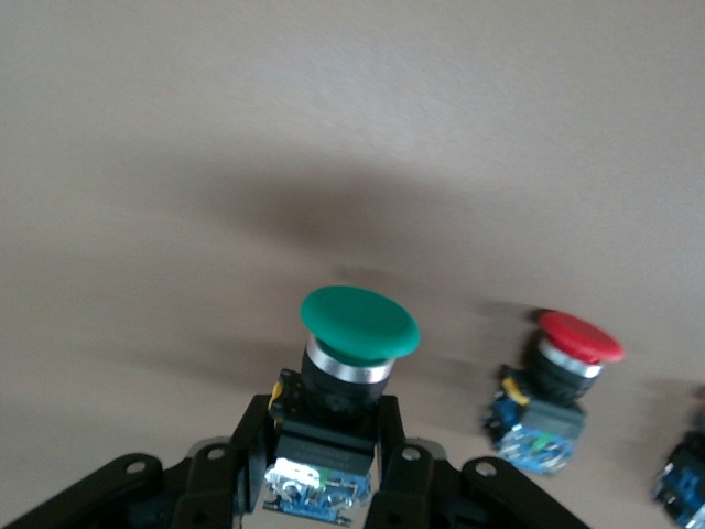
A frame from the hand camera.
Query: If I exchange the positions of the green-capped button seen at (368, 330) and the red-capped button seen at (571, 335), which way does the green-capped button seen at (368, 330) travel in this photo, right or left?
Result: right
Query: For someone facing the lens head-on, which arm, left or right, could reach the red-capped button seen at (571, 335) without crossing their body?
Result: left
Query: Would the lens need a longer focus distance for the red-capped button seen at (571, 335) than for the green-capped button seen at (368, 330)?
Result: yes
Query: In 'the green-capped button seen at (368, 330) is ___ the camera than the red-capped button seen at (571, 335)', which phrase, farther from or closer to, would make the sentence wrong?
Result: farther from
